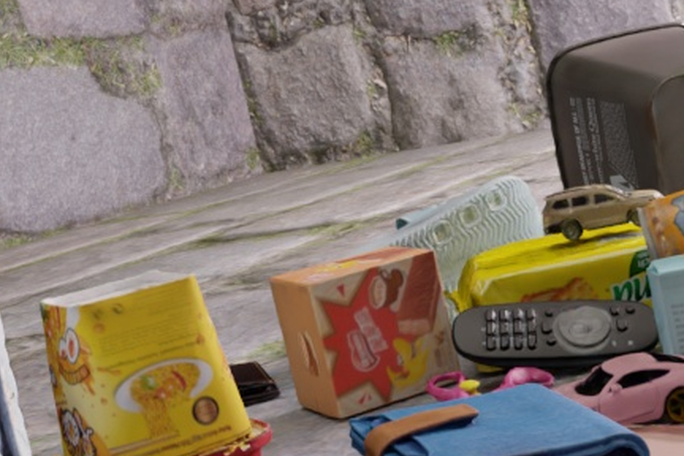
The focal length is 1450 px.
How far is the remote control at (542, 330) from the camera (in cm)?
95.4
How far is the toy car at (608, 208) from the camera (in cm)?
105.0
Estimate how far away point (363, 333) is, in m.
0.946
